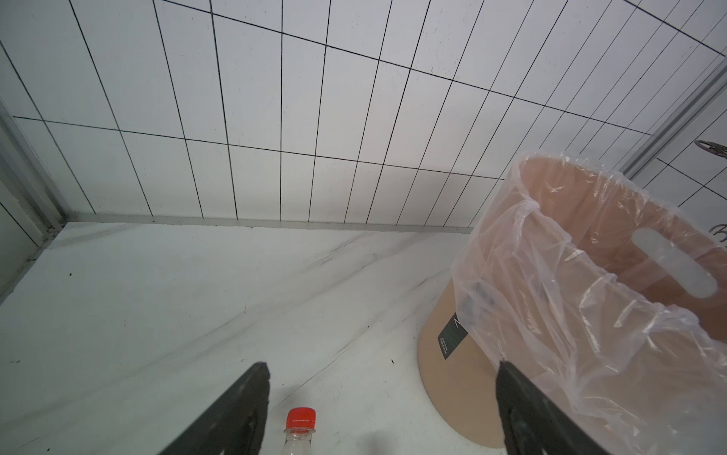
<question>From where this photo was taken, how far away is the surface at (622, 236)?
[1] 189mm
[2] 305mm</question>
<answer>[2]</answer>
<question>From where this photo was taken, how far away is the surface at (396, 58)?
[1] 547mm
[2] 789mm
[3] 379mm
[4] 1139mm</question>
<answer>[3]</answer>
<question>Checking: how far is the surface at (396, 58) from the surface at (319, 93)?
[1] 125mm
[2] 78mm</question>
<answer>[1]</answer>
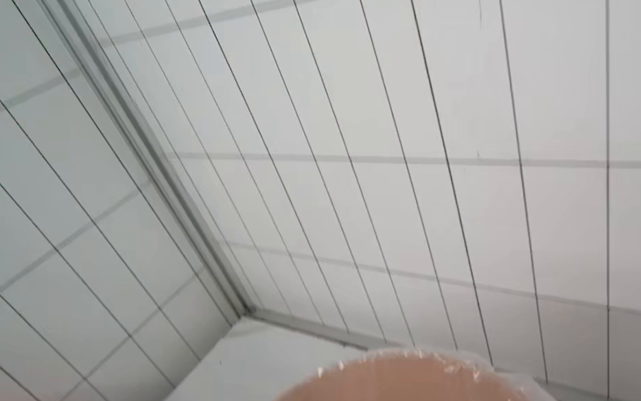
<question>From where this photo was taken, how far away is the surface at (419, 362)?
[1] 192mm
[2] 280mm</question>
<answer>[2]</answer>
<question>From where this photo was taken, how far away is the surface at (322, 115)?
[1] 255mm
[2] 538mm</question>
<answer>[2]</answer>
<question>Checking: how far is the surface at (419, 362) from the surface at (322, 36)?
[1] 675mm
[2] 320mm
[3] 152mm
[4] 72mm</question>
<answer>[2]</answer>
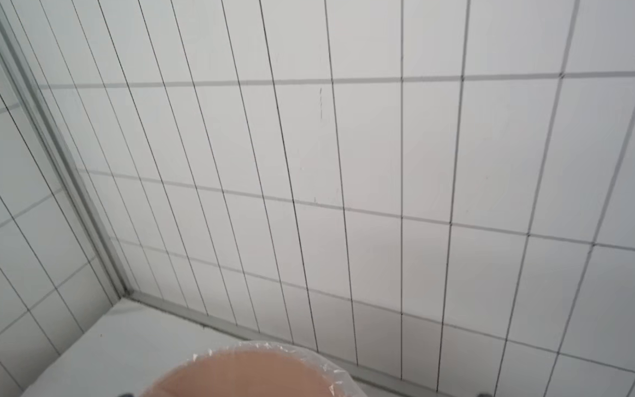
<question>From where this photo was taken, how far away is the surface at (509, 153)?
[1] 371mm
[2] 138mm
[3] 226mm
[4] 84mm</question>
<answer>[1]</answer>
<question>From where this photo was taken, how far away is the surface at (437, 238)?
[1] 450mm
[2] 1796mm
[3] 3589mm
[4] 899mm</question>
<answer>[1]</answer>
<question>Checking: how far is the surface at (17, 302) from the surface at (225, 69)?
[1] 602mm
[2] 317mm</question>
<answer>[1]</answer>
